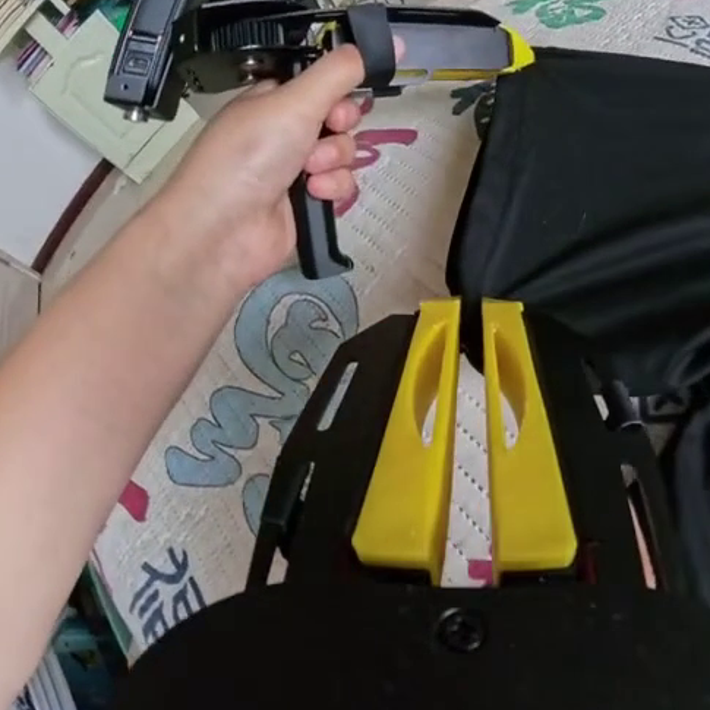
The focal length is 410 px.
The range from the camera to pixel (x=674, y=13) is 17.7cm.
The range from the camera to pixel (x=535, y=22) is 24.2cm.
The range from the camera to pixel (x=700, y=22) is 16.3cm.
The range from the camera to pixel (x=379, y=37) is 14.5cm.
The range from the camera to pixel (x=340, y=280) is 23.8cm.
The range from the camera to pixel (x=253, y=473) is 22.6cm.
